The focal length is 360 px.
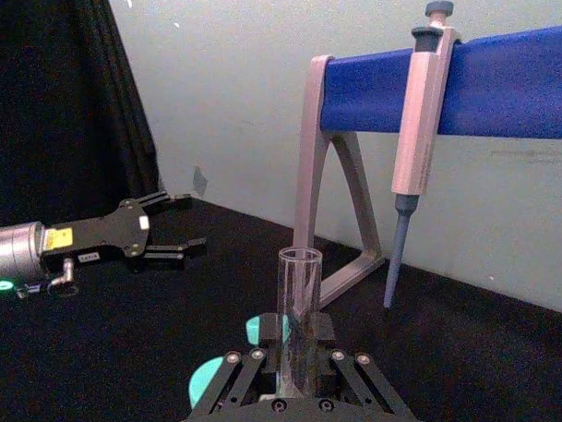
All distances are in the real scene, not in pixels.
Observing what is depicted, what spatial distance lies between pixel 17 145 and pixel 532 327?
1.005 m

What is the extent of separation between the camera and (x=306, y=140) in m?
0.371

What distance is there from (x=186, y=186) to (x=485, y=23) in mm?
731

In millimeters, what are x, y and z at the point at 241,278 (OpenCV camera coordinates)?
(-56, 95, 512)

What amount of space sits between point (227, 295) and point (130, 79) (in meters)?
0.697

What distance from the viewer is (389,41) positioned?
0.415 meters

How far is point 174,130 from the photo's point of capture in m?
0.860

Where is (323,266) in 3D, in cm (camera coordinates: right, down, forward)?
(6.0, 7.8, 51.5)

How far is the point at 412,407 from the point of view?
11.53 inches

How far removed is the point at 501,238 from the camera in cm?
39.6

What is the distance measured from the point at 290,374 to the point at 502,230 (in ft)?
1.144

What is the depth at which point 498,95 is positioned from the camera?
246 mm

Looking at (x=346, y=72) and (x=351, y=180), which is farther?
(x=351, y=180)

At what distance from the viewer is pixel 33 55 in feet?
2.662

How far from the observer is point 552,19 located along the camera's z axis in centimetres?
30.6

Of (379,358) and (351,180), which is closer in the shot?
(379,358)

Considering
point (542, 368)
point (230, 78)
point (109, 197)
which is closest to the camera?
point (542, 368)

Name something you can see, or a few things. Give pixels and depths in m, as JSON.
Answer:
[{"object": "tube", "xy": [298, 293], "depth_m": 0.137}]
